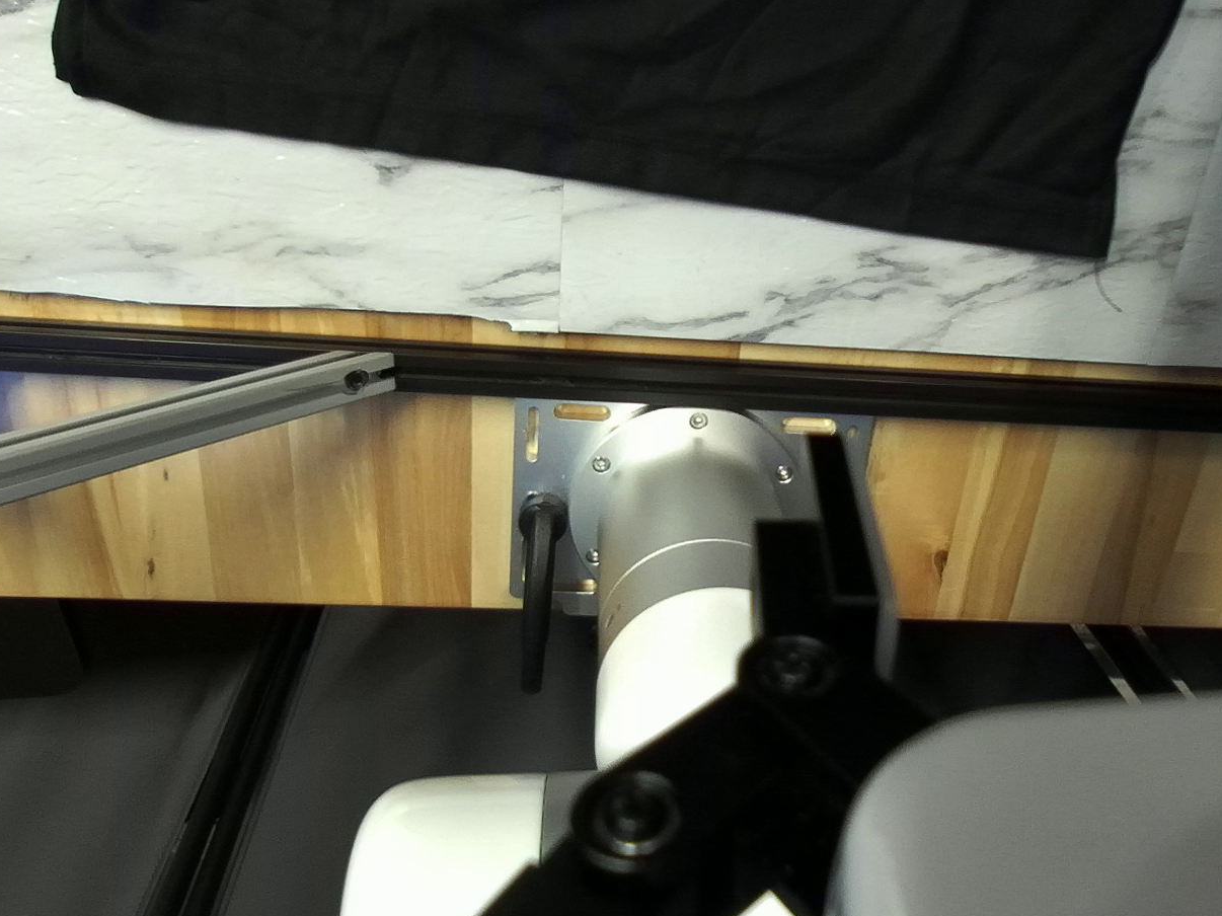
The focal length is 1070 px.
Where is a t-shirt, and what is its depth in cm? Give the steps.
Pixel: (856, 63)
Opposite edges: (62, 79), (1143, 79)
Span in the image = 1143 − 62 = 1081 px
Actual span ≈ 47.1 cm
Depth = focal length × actual span / span in the image = 1070 × 47.1 / 1081 = 46.6 cm
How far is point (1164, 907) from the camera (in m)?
0.065
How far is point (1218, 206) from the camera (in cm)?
52.4
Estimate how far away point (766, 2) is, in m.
0.461
